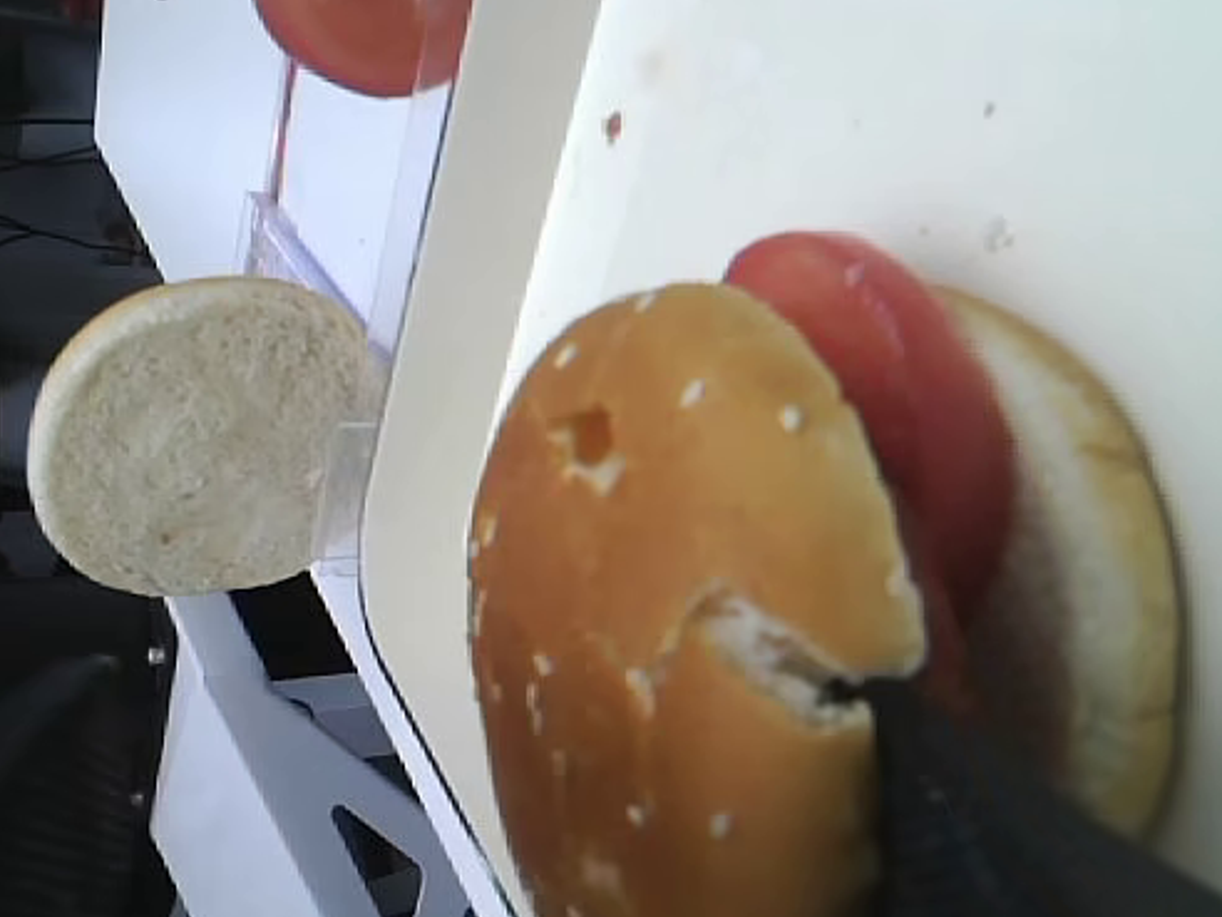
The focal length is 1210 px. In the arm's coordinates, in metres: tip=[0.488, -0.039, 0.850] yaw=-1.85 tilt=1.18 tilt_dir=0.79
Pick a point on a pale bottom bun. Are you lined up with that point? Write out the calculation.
Pale bottom bun: at (1089, 582)
Where the gripper would land if lowered vertically: (549, 748)
Gap right in the image ≈ 0.018 m
Gap up in the image ≈ 0.017 m
Image right, in the arm's axes = (cos(yaw), sin(yaw)) = (cos(-1.85), sin(-1.85)) = (-0.276, -0.961)
Image up, in the arm's axes = (-sin(yaw), cos(yaw)) = (0.961, -0.276)
Move = gap right × image right + gap up × image up = 0.018 × (-0.276, -0.961) + 0.017 × (0.961, -0.276) = (0.011, -0.022) m
Target = tip + move = (0.488, -0.039) + (0.011, -0.022) = (0.499, -0.061) m
Length of the move = √(0.011² + (-0.022)²) = 0.025 m
Lined up (within 0.02 m)? 0.025 ≥ 0.02, so no
